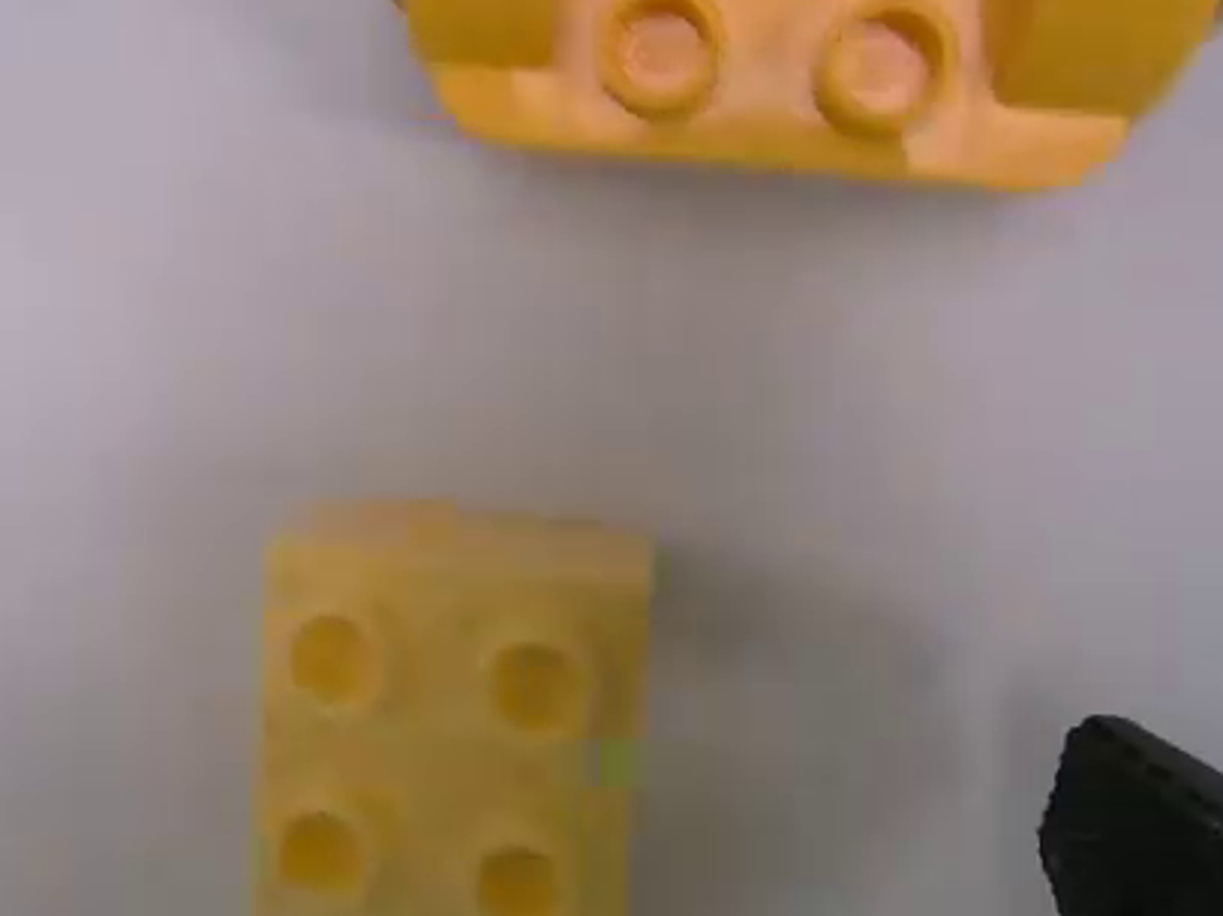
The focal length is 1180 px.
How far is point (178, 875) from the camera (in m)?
0.123
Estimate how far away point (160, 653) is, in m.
0.122
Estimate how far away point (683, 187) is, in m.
0.109
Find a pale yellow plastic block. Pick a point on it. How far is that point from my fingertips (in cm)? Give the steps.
Where the fingertips would meet: at (488, 791), depth ≈ 9.5 cm
Pale yellow plastic block: at (452, 656), depth ≈ 9.3 cm
Forward = object depth - fingertip depth = 9.3 - 9.5 = -0.2 cm
Right of the fingertips ≈ -0.3 cm
Down from the fingertips ≈ -1.1 cm
Distance = √(forward² + right² + down²) = √((-0.2)² + (-0.3)² + (-1.1)²) = 1.2 cm
